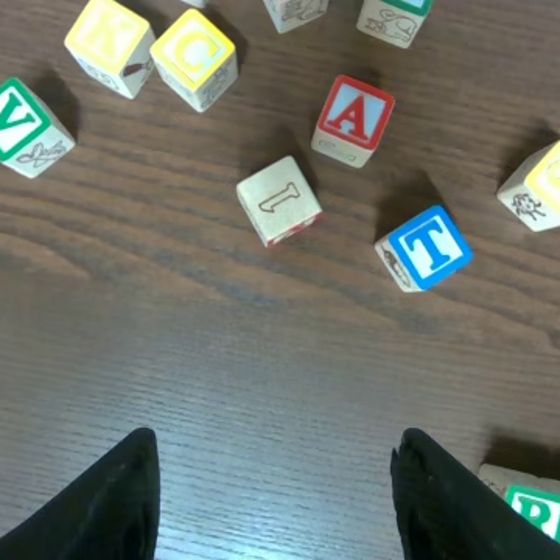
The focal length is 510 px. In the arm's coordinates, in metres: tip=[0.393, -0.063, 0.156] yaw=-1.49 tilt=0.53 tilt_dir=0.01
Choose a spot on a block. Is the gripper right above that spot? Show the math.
Block: at (11, 119)
Where the gripper would land: (257, 368)
Gap right in the image ≈ -0.114 m
Gap up in the image ≈ 0.116 m
Image right, in the arm's axes = (cos(yaw), sin(yaw)) = (cos(-1.49), sin(-1.49)) = (0.081, -0.997)
Image up, in the arm's axes = (-sin(yaw), cos(yaw)) = (0.997, 0.081)
Move = gap right * image right + gap up * image up = -0.114 * (0.081, -0.997) + 0.116 * (0.997, 0.081) = (0.106, 0.123) m
Goal = tip + move = (0.393, -0.063) + (0.106, 0.123) = (0.499, 0.060) m
Length of the move = sqrt(0.106^2 + 0.123^2) = 0.162 m
Lined up (within 0.02 m)? 0.162 >= 0.02, so no
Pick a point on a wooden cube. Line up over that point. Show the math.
Wooden cube: at (195, 56)
Where the gripper would land: (257, 368)
Gap right in the image ≈ -0.030 m
Gap up in the image ≈ 0.146 m
Image right, in the arm's axes = (cos(yaw), sin(yaw)) = (cos(-1.49), sin(-1.49)) = (0.081, -0.997)
Image up, in the arm's axes = (-sin(yaw), cos(yaw)) = (0.997, 0.081)
Move = gap right * image right + gap up * image up = -0.030 * (0.081, -0.997) + 0.146 * (0.997, 0.081) = (0.143, 0.042) m
Goal = tip + move = (0.393, -0.063) + (0.143, 0.042) = (0.536, -0.021) m
Length of the move = sqrt(0.143^2 + 0.042^2) = 0.149 m
Lined up before the move (within 0.02 m)? 0.149 >= 0.02, so no
